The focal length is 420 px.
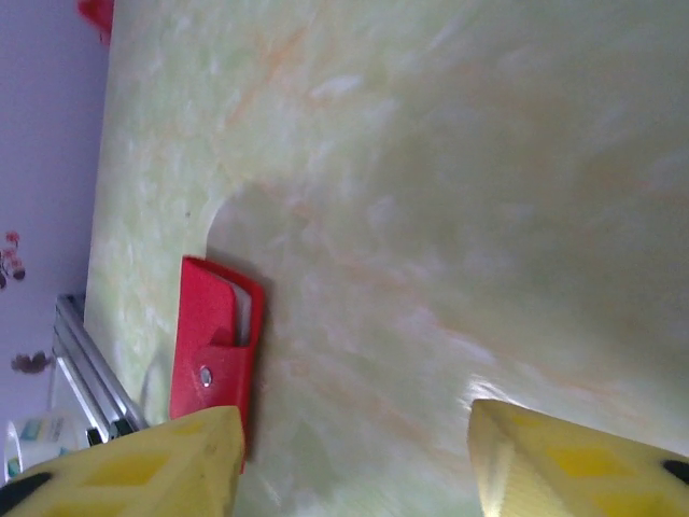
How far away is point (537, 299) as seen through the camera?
0.129 m

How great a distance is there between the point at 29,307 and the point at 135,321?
24.0cm

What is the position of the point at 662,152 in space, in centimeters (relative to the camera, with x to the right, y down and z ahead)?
(8.2, -2.8, 10.7)

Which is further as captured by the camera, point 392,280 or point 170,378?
point 170,378

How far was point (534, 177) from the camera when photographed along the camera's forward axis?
12.9 cm

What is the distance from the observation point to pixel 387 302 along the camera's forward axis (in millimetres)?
169

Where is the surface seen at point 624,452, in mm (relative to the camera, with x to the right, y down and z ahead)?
(44, 31, 66)

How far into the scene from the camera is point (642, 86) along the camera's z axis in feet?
0.361

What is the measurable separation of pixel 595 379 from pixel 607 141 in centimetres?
6.7

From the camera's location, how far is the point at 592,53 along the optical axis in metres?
0.118

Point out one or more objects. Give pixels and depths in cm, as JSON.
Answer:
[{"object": "card holder", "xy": [216, 345], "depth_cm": 22.3}]

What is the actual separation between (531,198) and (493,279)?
0.093 feet

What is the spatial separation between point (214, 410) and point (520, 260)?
10.0cm

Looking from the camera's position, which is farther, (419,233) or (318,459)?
(318,459)

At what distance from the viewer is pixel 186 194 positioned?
0.916 ft

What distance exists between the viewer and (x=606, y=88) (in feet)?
0.379

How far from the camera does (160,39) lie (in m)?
0.301

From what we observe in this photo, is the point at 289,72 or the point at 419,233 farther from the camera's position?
the point at 289,72
